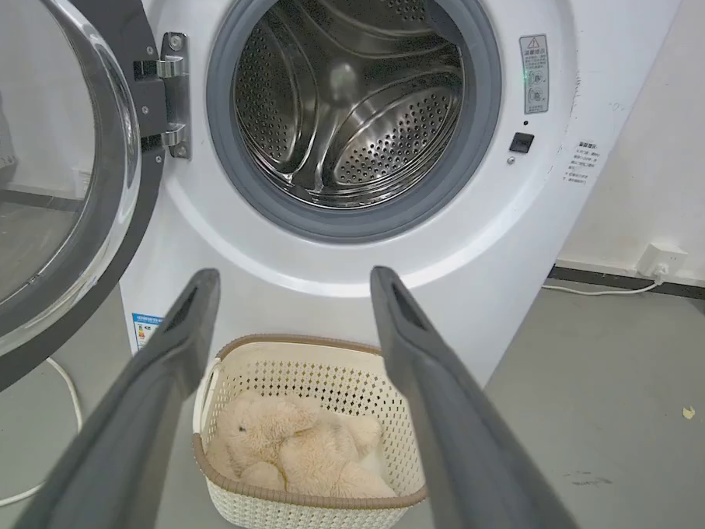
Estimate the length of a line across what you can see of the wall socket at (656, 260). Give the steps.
Actual size ≈ 12.3 cm
Endpoints: (639, 260), (684, 260)
Size in the image = 684 - 639 = 45 px
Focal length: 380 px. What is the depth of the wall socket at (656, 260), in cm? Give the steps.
Depth = focal length · actual size / size in the image = 380 · 12.3 / 45 = 103.9 cm
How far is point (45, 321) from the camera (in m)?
0.30
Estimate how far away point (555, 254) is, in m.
0.49
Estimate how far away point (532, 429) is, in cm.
69.1
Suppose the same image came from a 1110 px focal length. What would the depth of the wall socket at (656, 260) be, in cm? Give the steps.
Depth = focal length · actual size / size in the image = 1110 · 12.3 / 45 = 303.4 cm
